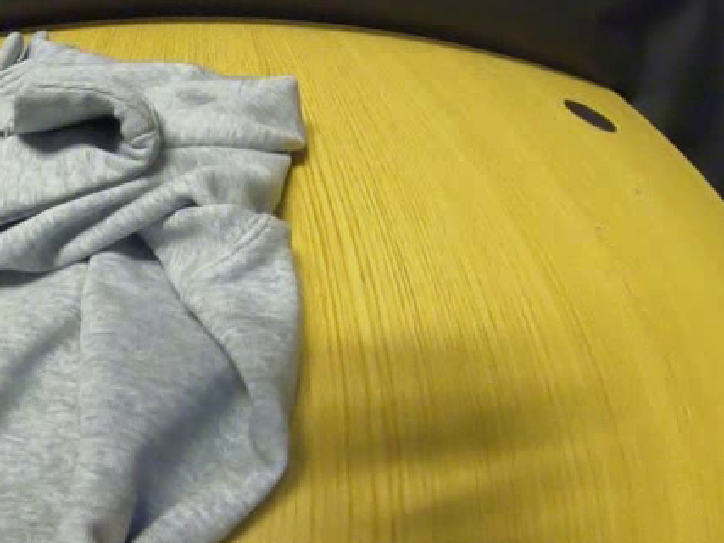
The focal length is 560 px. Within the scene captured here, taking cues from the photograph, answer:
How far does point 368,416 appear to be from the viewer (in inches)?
7.36

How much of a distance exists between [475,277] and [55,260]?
0.187 metres

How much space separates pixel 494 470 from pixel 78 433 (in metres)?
0.144

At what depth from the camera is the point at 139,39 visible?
43.3 cm

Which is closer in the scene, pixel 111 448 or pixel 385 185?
pixel 111 448

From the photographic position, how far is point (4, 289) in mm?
174

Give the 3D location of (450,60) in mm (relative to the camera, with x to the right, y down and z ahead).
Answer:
(113, -231, 504)

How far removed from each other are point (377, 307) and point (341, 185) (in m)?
0.093

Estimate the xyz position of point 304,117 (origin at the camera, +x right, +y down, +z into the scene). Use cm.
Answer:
(-2.8, -11.1, 34.5)

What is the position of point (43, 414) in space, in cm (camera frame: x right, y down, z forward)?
(-9.8, 5.0, 14.2)

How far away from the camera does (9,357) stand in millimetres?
149

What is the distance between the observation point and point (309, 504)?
0.511 ft

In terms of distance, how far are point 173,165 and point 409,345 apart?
0.127 meters

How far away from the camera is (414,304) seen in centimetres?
23.4

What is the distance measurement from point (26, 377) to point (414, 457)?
13.7 centimetres

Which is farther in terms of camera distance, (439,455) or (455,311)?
(455,311)

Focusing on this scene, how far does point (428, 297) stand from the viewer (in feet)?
0.788

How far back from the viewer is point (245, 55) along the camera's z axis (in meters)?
0.423

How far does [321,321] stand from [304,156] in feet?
0.436

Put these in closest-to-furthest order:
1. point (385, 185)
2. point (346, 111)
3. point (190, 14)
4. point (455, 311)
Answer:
1. point (455, 311)
2. point (385, 185)
3. point (346, 111)
4. point (190, 14)

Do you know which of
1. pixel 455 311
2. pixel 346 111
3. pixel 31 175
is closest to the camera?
pixel 31 175

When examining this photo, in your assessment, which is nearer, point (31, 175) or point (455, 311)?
point (31, 175)

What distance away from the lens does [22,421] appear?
0.450 ft
